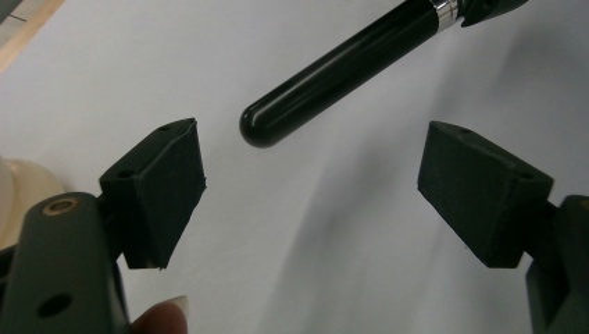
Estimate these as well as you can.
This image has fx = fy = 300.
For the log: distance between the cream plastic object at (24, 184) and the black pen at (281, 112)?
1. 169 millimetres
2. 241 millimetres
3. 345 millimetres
1.

